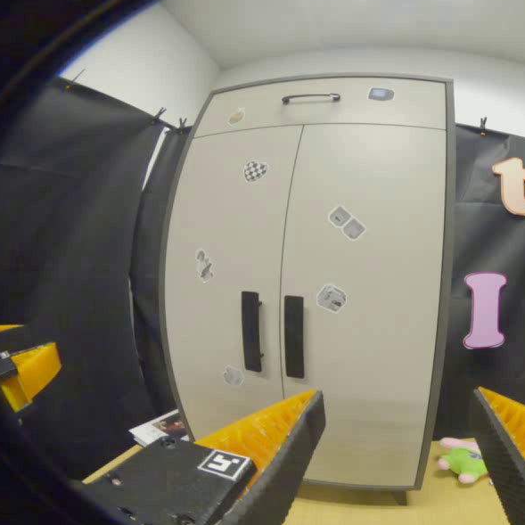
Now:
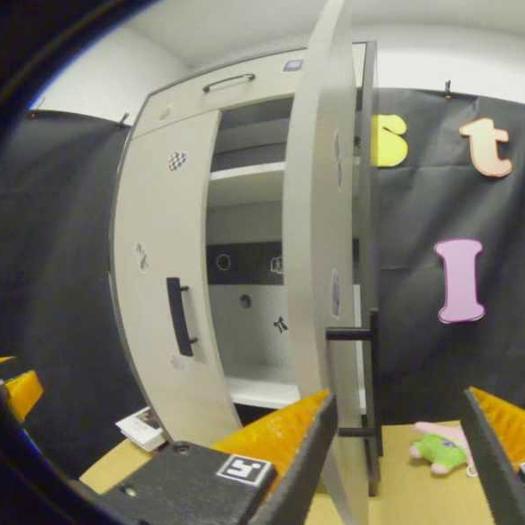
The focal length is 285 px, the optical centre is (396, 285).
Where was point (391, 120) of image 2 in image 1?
hidden
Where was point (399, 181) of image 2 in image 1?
hidden
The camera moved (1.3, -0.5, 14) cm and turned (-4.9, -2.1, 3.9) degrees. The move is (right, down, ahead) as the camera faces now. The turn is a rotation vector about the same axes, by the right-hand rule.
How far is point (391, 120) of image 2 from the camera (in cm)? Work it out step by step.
Same point in image 1: hidden, so can't triangulate
Depth by eye ≈ 65.0 cm
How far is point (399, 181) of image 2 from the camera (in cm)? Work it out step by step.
Same point in image 1: hidden, so can't triangulate
Depth by eye ≈ 67.5 cm
